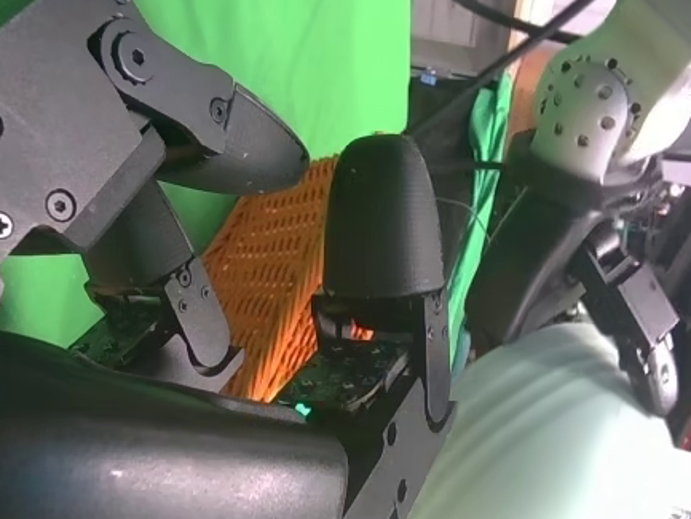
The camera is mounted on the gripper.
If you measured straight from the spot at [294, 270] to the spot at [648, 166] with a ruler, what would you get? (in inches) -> 7.4 in.
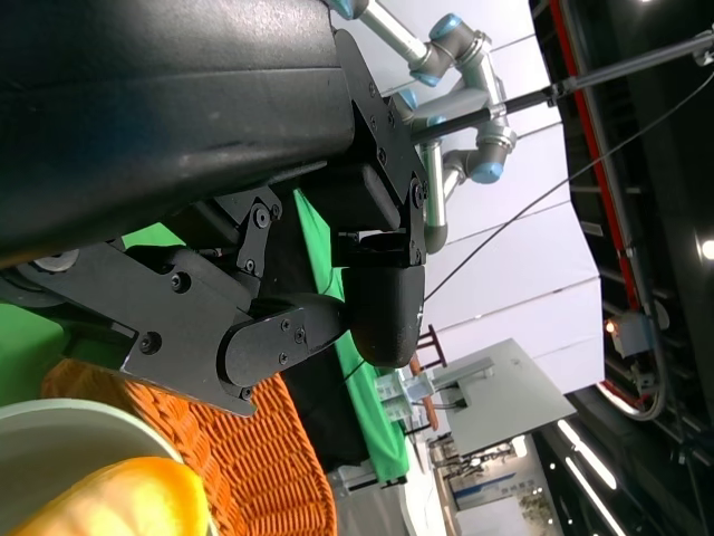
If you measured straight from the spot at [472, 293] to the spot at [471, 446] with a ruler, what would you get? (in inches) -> 38.3 in.
